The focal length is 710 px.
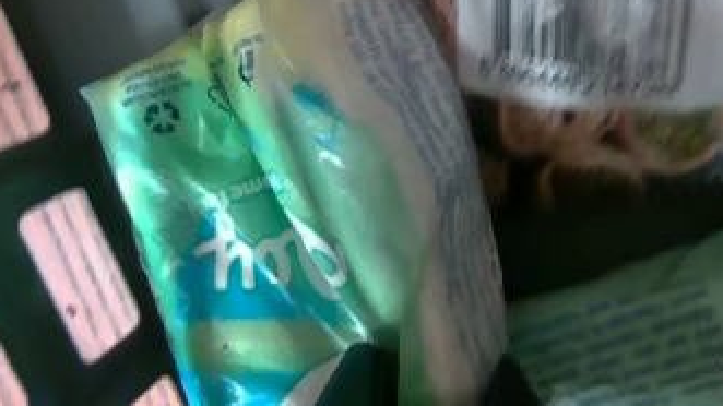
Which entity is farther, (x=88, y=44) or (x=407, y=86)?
(x=88, y=44)

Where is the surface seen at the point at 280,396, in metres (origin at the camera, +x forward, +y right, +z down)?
(0.103, -0.011, 0.026)

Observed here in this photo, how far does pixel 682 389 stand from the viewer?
93 mm

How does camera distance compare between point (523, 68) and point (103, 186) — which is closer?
point (523, 68)

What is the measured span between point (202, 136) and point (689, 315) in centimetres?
6.7

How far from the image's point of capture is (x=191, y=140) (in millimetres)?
94

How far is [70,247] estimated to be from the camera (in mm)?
116

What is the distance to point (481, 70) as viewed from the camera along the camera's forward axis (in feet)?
0.28

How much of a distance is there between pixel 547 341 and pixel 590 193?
0.02 metres

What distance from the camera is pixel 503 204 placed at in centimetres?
9.9

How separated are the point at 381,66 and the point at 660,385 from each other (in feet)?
0.19

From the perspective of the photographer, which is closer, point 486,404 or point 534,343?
point 486,404

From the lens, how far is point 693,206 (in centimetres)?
9.0

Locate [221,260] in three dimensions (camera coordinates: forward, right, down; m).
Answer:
(0.099, -0.018, 0.007)

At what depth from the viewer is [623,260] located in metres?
0.10

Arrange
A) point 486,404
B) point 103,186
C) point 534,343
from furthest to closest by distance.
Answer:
point 103,186 > point 534,343 > point 486,404

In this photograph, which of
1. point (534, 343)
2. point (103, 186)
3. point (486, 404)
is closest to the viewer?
point (486, 404)

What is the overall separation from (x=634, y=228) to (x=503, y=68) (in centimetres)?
3.1

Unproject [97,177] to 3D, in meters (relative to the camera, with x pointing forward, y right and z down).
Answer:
(0.122, -0.043, -0.004)

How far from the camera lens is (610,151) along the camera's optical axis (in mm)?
87

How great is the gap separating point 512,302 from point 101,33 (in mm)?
80

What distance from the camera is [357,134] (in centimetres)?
8.0

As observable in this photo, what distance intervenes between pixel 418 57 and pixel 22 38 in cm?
6.6
